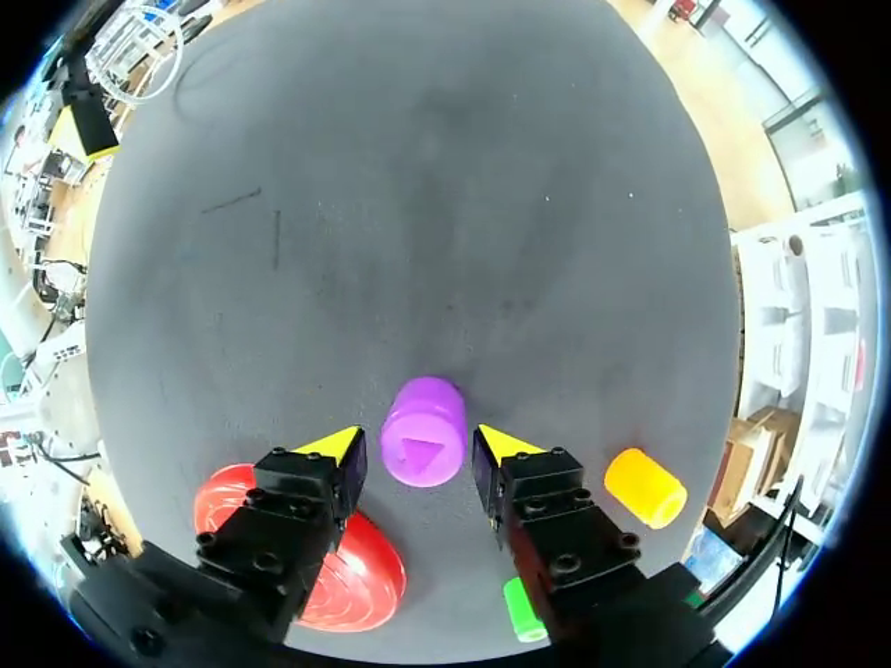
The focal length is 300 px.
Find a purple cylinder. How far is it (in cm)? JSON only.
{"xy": [425, 425], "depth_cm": 9.2}
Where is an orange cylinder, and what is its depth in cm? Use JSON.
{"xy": [645, 487], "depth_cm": 10.5}
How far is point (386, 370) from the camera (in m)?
0.142
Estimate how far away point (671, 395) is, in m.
0.128
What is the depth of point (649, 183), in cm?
12.6
